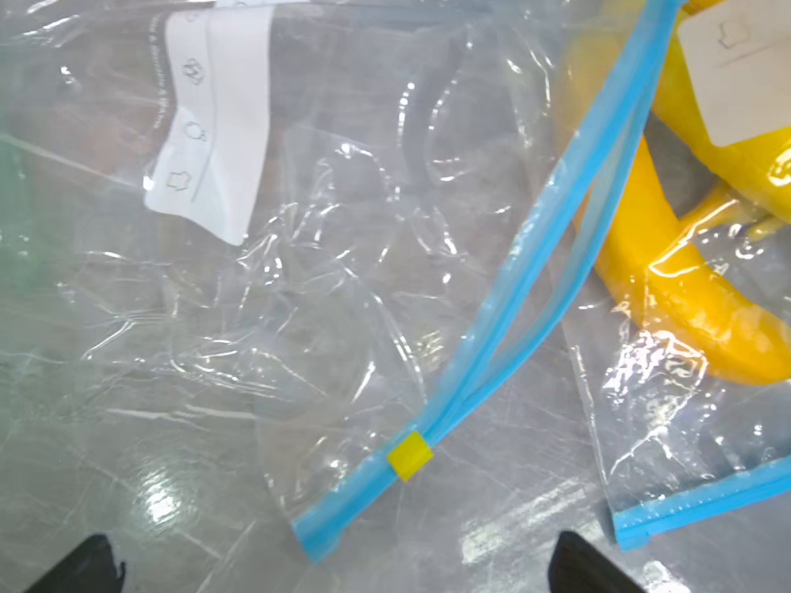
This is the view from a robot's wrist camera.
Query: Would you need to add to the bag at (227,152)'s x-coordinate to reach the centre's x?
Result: yes
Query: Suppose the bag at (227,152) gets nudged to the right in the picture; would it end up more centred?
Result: yes
